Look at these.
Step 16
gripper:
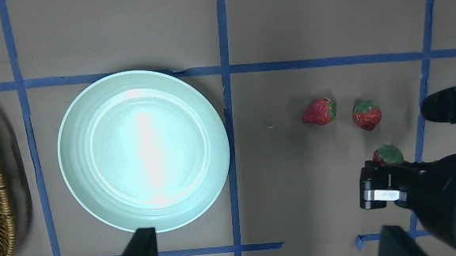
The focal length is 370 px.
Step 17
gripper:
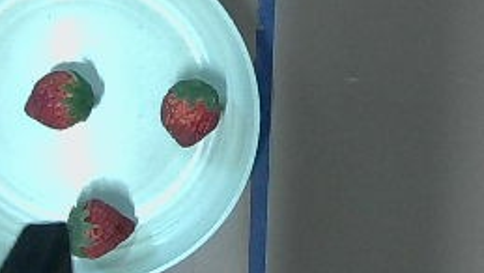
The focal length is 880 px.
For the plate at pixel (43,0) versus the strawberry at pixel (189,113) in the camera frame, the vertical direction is up.
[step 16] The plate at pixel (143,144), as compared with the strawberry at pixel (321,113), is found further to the left in the image.
